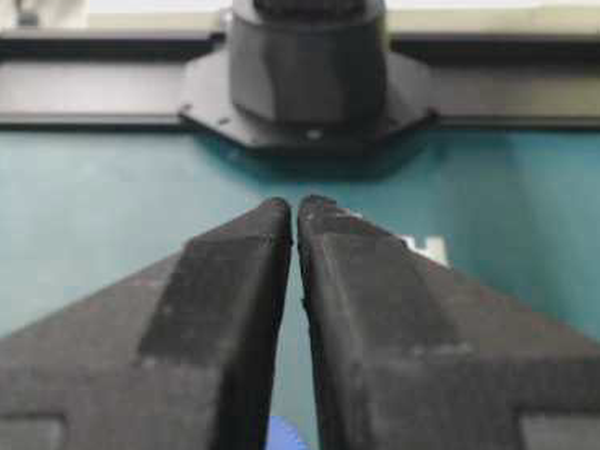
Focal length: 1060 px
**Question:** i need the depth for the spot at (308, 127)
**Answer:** ~76.4 cm

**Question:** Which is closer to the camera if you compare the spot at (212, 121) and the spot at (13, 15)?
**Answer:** The spot at (212, 121)

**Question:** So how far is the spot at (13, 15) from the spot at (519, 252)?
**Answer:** ~269.3 cm

